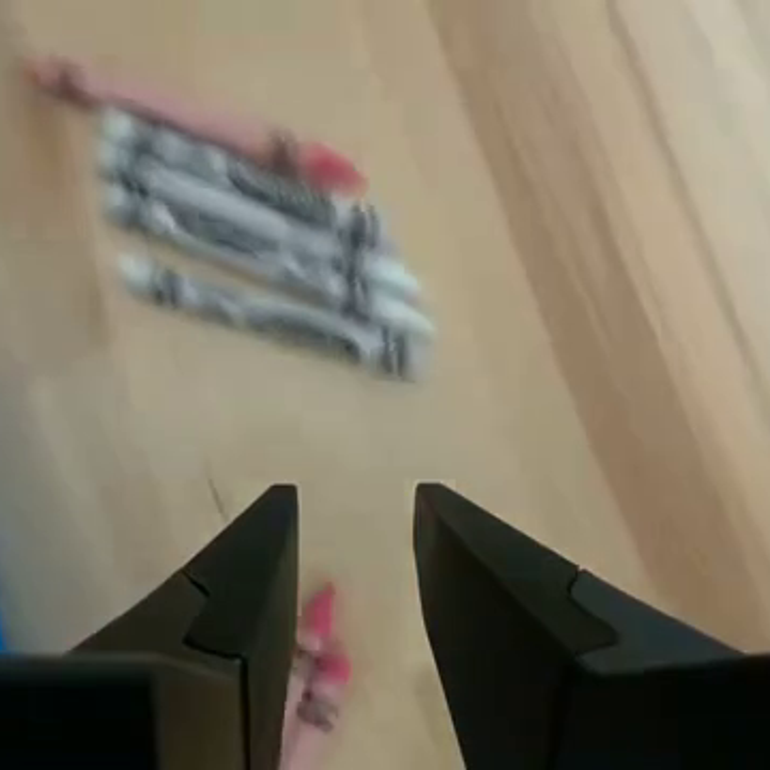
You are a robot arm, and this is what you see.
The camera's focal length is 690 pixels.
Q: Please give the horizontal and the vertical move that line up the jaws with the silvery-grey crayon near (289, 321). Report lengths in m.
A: 0.013 to the left, then 0.009 up
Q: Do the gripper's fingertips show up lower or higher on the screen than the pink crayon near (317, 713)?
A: Higher
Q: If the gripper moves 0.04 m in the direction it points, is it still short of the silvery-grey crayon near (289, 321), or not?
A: Yes
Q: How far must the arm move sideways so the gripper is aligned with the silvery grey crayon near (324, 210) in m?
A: 0.004 to the left
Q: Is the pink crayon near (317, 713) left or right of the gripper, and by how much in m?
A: 0.006 to the left
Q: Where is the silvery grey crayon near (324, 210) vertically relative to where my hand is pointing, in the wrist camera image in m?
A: 0.036 up
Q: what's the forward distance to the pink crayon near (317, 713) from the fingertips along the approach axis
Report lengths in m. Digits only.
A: 0.030
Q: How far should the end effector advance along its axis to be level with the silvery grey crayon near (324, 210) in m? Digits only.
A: 0.089
